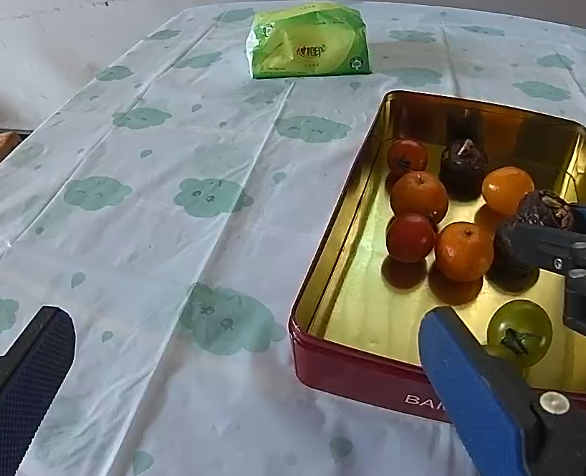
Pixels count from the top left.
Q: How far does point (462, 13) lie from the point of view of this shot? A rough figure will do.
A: approximately 61 centimeters
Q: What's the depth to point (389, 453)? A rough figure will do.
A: approximately 20 centimeters
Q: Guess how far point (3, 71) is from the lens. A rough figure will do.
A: approximately 126 centimeters
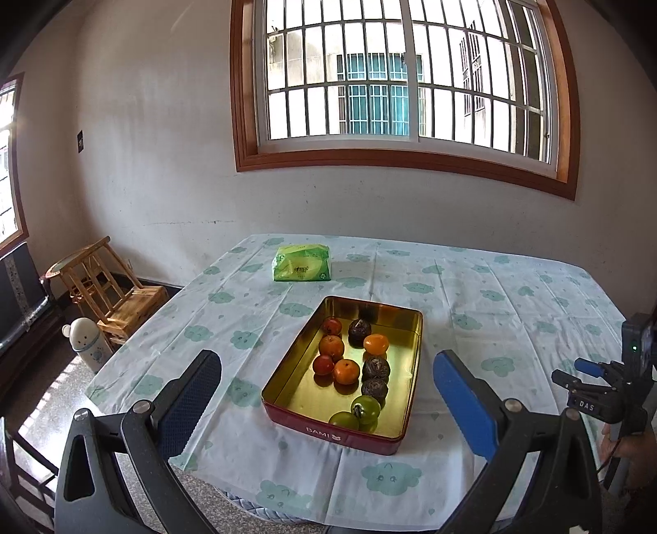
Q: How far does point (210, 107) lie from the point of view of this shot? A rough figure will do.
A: approximately 91 centimeters
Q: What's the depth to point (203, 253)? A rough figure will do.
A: approximately 134 centimeters
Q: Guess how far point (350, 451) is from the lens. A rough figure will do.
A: approximately 25 centimeters
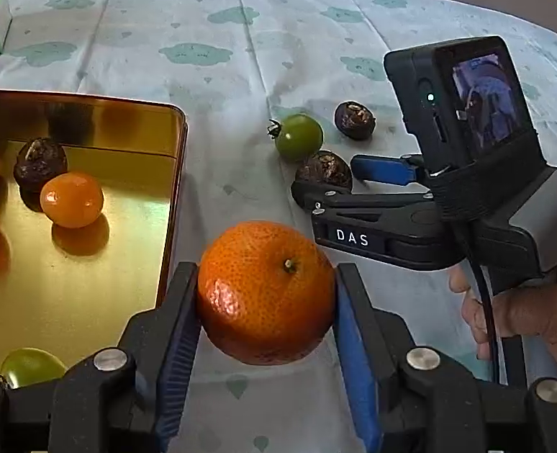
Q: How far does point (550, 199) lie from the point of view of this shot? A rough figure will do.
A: approximately 18 centimeters
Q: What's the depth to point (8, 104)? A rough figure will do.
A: approximately 27 centimeters
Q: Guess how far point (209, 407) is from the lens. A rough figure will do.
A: approximately 21 centimeters
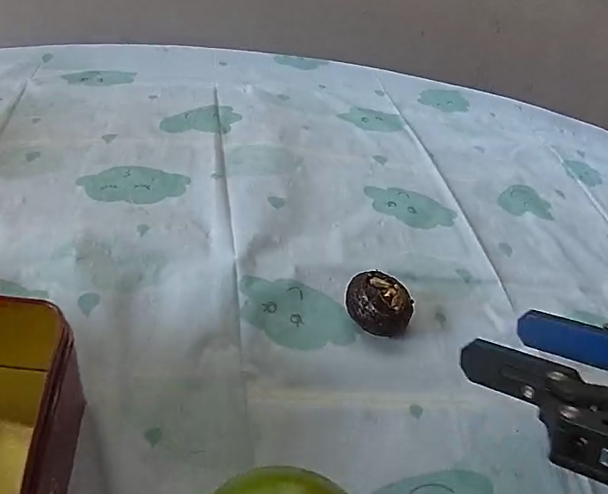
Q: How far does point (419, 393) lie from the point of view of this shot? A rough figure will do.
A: approximately 26 centimeters
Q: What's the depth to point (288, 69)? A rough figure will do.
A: approximately 54 centimeters
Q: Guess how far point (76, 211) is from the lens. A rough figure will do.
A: approximately 31 centimeters
